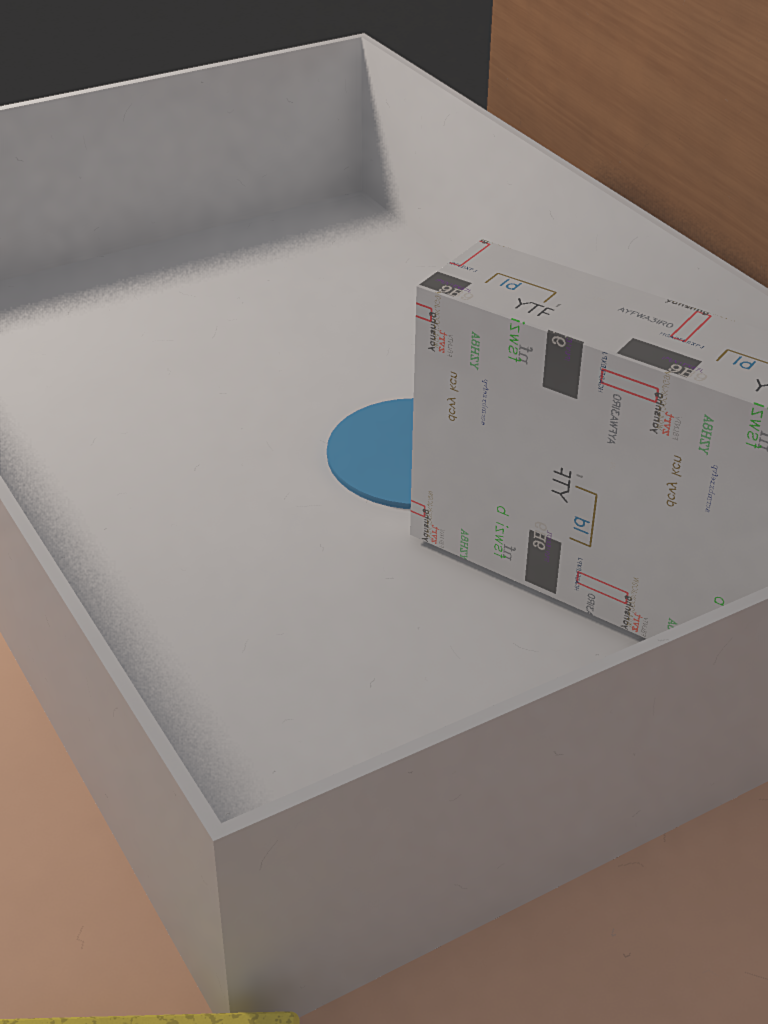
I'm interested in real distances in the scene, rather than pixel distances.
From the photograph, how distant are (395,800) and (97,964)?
0.15 metres

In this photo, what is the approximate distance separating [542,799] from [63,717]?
0.712 ft

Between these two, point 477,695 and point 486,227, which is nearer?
point 477,695

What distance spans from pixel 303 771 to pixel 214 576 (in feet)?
0.46

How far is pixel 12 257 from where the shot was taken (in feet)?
3.22

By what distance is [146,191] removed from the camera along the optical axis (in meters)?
1.01

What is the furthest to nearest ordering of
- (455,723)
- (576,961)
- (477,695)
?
(477,695)
(576,961)
(455,723)

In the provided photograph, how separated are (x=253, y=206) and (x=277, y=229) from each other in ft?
0.09

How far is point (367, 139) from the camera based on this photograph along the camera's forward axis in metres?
1.07

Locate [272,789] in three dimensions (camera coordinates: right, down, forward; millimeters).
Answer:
(-49, 121, 637)

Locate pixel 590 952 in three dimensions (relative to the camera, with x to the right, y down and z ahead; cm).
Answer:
(8.2, 17.4, 57.7)

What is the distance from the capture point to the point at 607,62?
43.16 inches

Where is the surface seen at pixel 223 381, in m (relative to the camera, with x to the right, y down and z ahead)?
(-0.098, -0.080, 0.893)

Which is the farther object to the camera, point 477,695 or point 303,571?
point 303,571

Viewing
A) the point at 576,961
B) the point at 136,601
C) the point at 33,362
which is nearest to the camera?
the point at 576,961

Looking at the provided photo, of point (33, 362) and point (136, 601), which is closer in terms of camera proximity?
point (136, 601)

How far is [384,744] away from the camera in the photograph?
659 mm

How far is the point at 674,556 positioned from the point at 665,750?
0.12 meters

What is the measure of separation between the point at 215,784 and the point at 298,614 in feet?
0.38

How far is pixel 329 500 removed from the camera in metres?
0.80

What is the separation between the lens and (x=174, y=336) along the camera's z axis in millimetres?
933

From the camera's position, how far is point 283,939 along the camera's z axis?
519mm

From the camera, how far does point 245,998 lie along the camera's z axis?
52.7cm
